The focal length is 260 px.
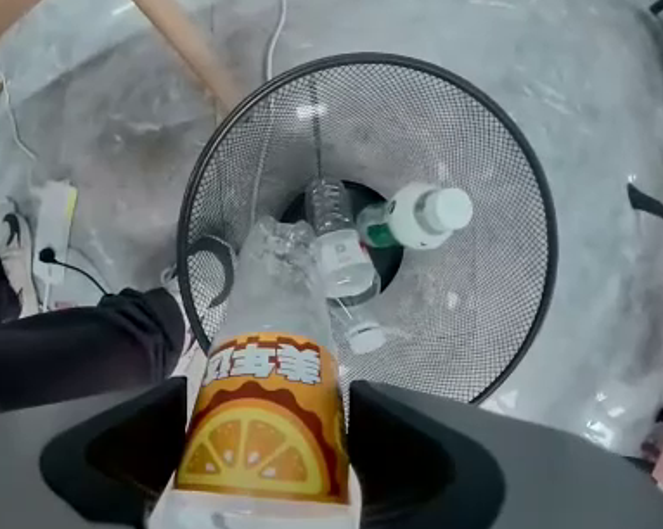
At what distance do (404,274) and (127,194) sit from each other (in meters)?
0.513

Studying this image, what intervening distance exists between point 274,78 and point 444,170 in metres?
0.353

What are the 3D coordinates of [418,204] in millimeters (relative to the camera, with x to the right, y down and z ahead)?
(70, -47, 208)

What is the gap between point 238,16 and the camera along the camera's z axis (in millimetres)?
359

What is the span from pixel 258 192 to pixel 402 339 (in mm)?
334

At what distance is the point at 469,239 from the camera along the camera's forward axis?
420mm

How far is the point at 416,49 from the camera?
38.4cm

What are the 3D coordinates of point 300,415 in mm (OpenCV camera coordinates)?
(-8, 45, 71)

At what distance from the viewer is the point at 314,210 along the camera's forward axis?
31.1 cm

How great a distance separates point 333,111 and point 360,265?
0.273 meters

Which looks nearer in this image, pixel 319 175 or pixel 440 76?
pixel 440 76

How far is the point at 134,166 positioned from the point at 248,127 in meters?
0.233

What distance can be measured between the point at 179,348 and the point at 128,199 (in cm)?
29.9

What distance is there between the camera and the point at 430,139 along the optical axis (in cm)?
40.1

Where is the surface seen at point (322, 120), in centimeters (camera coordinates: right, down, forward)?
(-0.6, -23.1, 38.9)

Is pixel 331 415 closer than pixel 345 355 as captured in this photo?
Yes

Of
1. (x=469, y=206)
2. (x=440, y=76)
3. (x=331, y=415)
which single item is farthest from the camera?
(x=469, y=206)

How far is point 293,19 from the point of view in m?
0.367

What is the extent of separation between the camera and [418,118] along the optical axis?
0.397 meters

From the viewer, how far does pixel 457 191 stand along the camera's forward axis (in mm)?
183

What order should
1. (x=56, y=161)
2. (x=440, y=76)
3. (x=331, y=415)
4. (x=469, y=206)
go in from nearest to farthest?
(x=331, y=415), (x=440, y=76), (x=469, y=206), (x=56, y=161)

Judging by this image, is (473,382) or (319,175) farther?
(473,382)

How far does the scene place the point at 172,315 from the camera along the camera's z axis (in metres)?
0.317
